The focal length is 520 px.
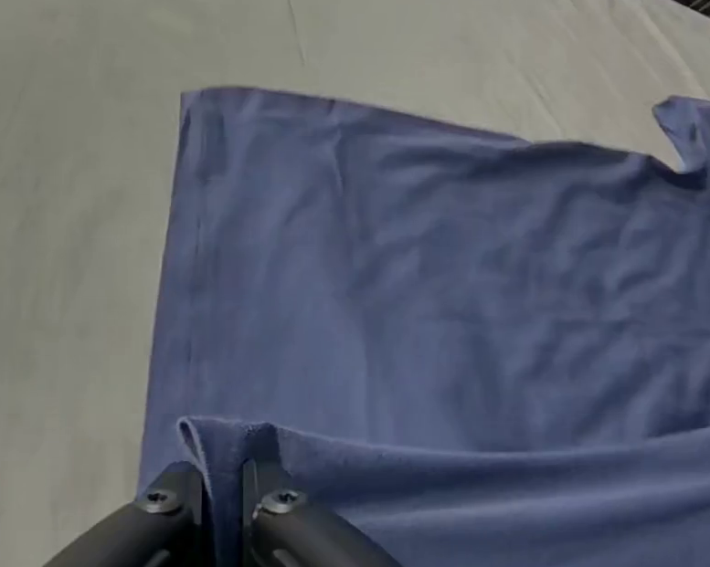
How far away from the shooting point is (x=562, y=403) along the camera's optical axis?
0.26 m

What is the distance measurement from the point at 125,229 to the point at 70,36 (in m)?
0.22

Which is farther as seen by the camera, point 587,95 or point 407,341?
point 587,95

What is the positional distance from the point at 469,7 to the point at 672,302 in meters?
0.40

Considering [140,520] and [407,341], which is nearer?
[140,520]

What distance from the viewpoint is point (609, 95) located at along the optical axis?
19.72 inches

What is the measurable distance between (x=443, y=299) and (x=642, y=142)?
333 mm

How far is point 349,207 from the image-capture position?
29.1 centimetres

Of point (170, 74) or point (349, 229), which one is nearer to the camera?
point (349, 229)

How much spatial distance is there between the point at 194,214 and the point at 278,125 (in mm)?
93

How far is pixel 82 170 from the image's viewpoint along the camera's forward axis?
26.0 cm

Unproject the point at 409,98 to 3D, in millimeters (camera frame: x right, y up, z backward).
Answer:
(46, 139, -382)

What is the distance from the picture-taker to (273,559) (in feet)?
0.26

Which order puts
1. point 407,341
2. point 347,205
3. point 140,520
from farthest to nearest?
1. point 347,205
2. point 407,341
3. point 140,520

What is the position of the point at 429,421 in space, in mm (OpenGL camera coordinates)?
(34, -61, -229)

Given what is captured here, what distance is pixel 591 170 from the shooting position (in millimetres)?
383

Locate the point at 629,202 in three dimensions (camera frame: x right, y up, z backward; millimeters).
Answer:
(220, 58, -381)

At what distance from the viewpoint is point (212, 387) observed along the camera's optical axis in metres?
0.21

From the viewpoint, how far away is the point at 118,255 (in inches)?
9.27

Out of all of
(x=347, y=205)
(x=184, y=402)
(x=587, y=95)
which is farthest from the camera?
(x=587, y=95)

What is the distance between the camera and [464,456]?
8.05 inches

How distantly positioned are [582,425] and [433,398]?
84 mm

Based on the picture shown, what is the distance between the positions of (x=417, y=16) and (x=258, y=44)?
0.20 metres
